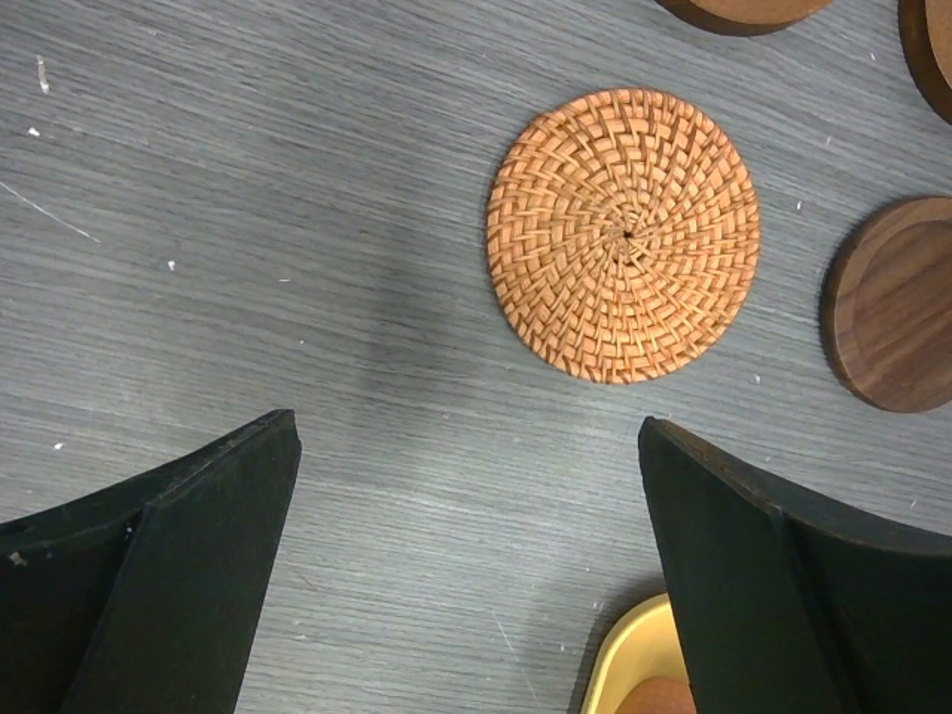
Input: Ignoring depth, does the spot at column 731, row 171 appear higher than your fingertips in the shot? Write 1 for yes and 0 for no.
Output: 1.
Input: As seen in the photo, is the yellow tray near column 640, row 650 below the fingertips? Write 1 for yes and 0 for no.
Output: 1.
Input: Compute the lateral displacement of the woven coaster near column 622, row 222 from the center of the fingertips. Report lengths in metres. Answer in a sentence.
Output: The side-to-side move that centers the gripper on the woven coaster near column 622, row 222 is 0.06 metres to the right.
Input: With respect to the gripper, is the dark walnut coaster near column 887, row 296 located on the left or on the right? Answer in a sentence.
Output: To line up with the dark walnut coaster near column 887, row 296, the gripper must shift right.
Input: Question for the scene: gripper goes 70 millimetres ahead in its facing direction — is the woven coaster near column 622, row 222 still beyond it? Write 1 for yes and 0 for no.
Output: 1
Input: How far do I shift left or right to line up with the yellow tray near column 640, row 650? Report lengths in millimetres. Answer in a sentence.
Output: Centering the tool tip on the yellow tray near column 640, row 650 calls for a sideways translation of 69 millimetres to the right.
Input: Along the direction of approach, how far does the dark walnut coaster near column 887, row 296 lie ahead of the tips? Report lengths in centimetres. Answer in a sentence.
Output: The remaining forward travel before the fingers are even with the dark walnut coaster near column 887, row 296 is 9 centimetres.
